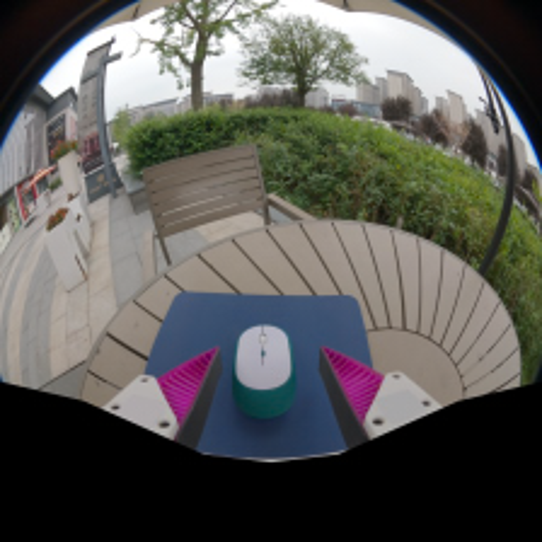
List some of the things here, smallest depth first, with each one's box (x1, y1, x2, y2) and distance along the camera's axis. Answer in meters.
white and teal mouse: [232, 324, 295, 419]; 0.171 m
blue mouse pad: [145, 293, 373, 460]; 0.252 m
brown wooden chair: [143, 145, 310, 266]; 0.728 m

